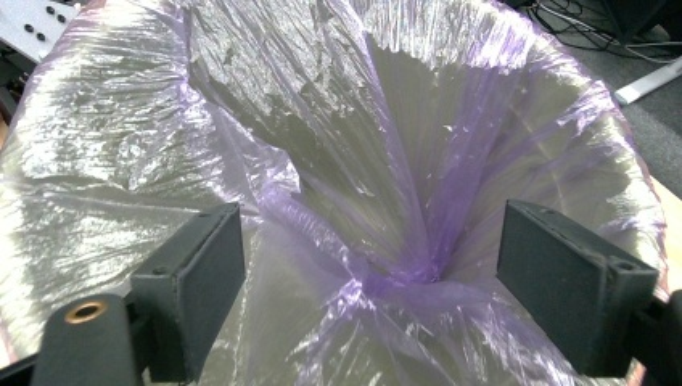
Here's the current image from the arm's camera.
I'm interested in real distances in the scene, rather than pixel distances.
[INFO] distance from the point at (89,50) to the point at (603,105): 7.8in.
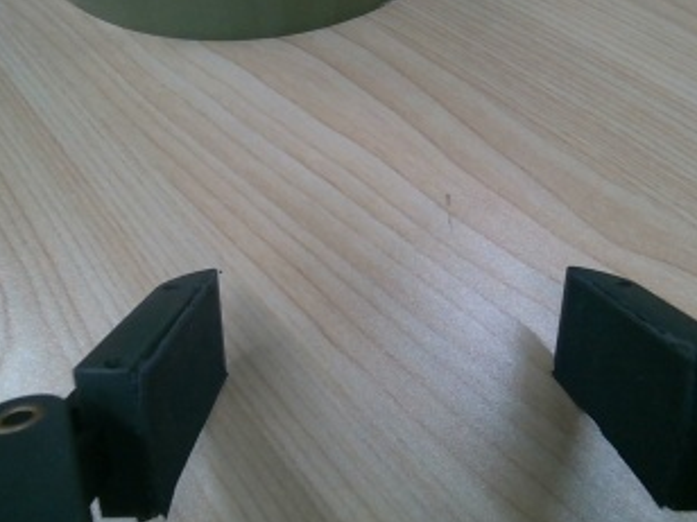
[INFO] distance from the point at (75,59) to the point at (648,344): 6.8in.
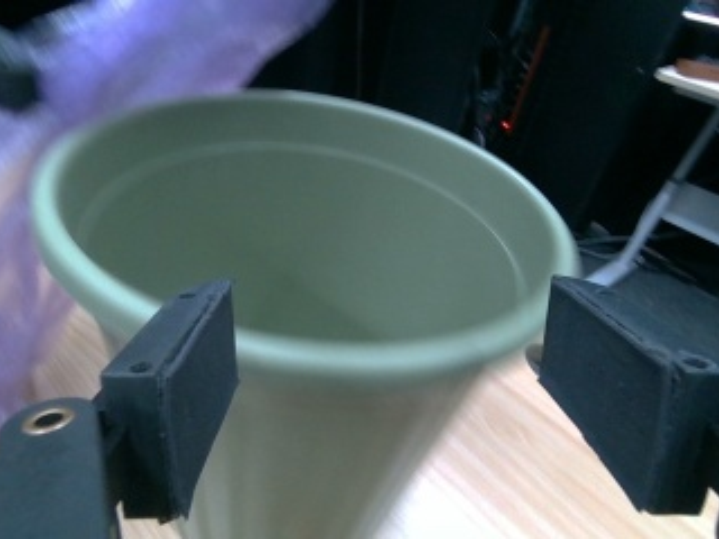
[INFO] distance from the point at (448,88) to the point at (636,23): 22.9in.
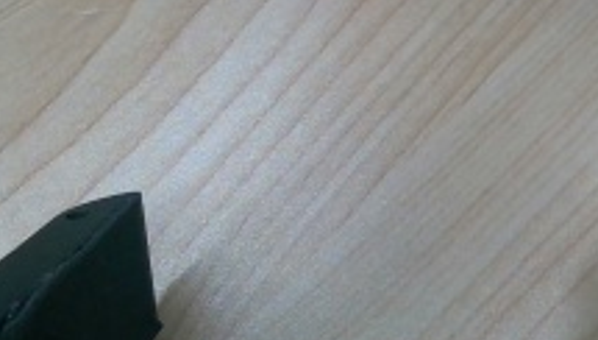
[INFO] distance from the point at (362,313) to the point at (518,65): 2.4in.
